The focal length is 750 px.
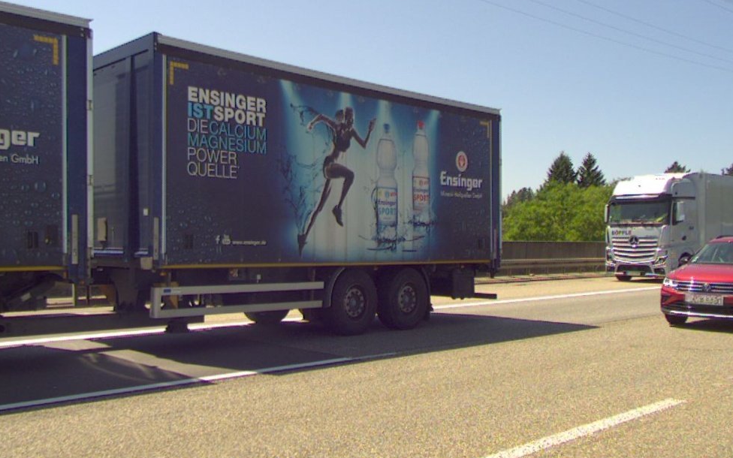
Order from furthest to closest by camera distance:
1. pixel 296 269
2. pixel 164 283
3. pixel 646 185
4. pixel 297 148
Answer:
pixel 646 185 → pixel 296 269 → pixel 297 148 → pixel 164 283

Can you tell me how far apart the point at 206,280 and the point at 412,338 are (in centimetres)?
321

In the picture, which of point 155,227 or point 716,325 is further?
point 716,325

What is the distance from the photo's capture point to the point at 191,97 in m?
9.46

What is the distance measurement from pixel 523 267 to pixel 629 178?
5074mm

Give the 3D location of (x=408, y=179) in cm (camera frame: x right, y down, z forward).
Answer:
(68, -80, 1263)

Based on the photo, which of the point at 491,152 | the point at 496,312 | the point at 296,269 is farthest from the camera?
the point at 496,312

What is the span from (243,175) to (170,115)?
1.36 meters

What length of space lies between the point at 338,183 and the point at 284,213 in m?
1.23

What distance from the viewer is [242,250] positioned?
1005 cm

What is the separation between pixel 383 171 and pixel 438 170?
1440 millimetres

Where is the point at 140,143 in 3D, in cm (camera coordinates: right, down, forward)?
(-290, -105, 929)

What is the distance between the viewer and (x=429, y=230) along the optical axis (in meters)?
13.0

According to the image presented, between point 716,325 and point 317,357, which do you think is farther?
point 716,325

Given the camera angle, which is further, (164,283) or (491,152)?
(491,152)

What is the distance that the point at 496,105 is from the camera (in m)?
14.7

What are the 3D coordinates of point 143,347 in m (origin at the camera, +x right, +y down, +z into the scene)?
(-3.01, 1.54, 9.78)

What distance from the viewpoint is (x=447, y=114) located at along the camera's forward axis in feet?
44.2

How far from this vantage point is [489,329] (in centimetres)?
1282

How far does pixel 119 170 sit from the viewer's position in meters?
9.67

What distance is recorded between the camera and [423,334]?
476 inches

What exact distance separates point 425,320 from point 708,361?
5001 mm

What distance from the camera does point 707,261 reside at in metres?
14.5
